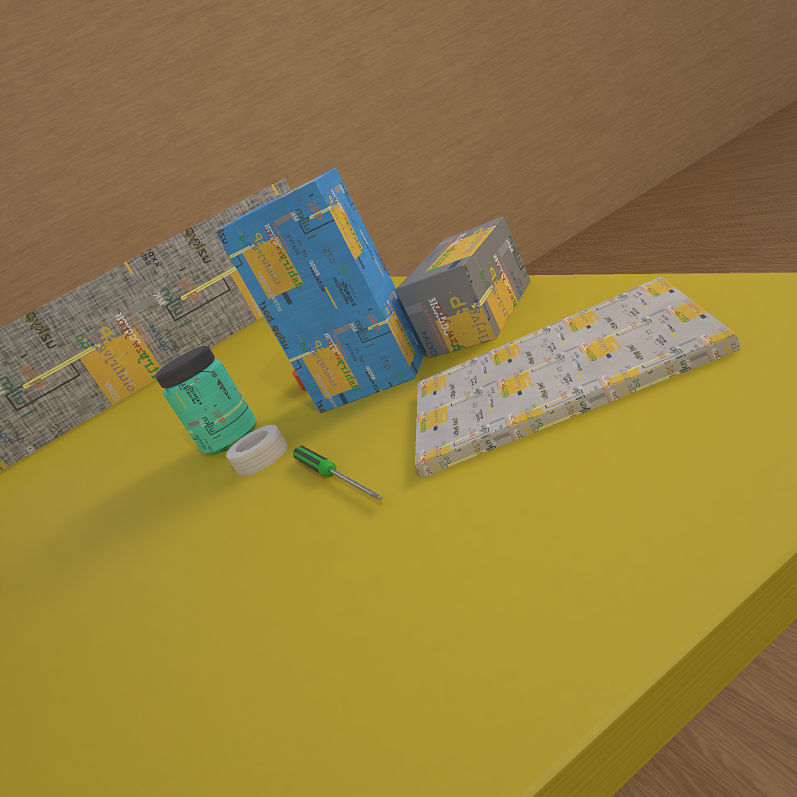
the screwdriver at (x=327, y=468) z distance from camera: 0.51 meters
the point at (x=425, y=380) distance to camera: 0.57 meters
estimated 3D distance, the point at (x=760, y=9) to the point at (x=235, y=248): 4.44 meters
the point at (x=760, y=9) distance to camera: 3.89 meters
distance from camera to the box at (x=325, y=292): 0.59 meters
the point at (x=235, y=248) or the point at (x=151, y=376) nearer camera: the point at (x=235, y=248)
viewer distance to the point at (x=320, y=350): 0.62 meters
